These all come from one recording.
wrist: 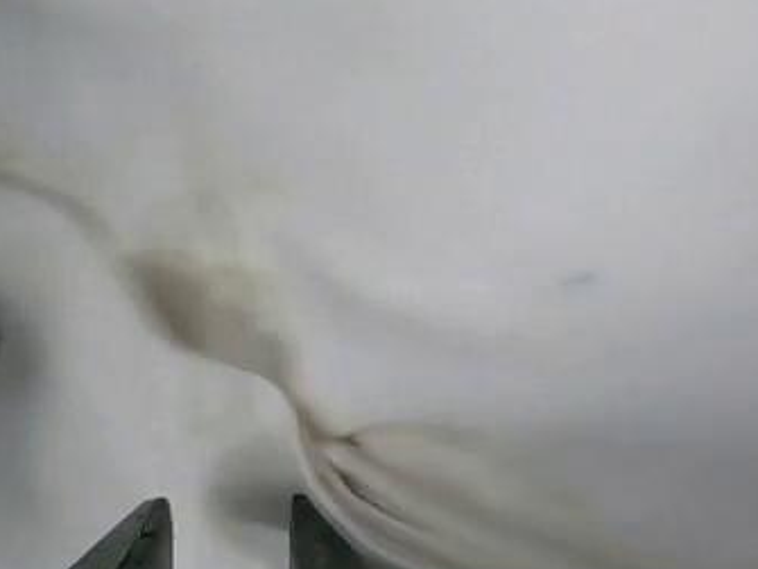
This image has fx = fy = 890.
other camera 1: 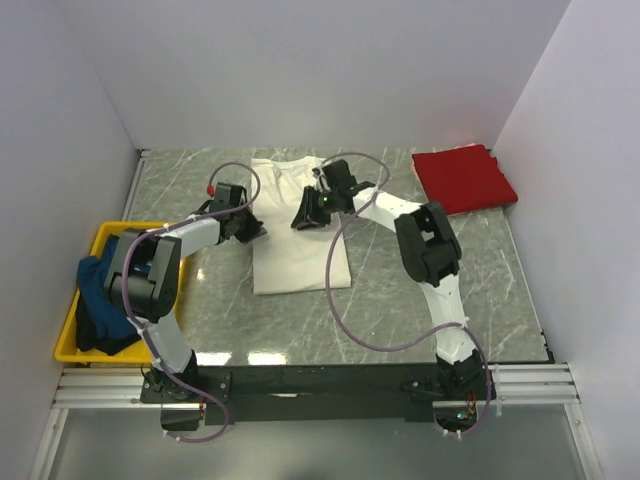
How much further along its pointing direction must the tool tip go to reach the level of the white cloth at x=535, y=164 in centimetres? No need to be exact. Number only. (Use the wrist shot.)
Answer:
2
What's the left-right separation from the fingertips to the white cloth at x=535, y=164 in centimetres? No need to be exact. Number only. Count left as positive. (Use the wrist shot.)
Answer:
-4
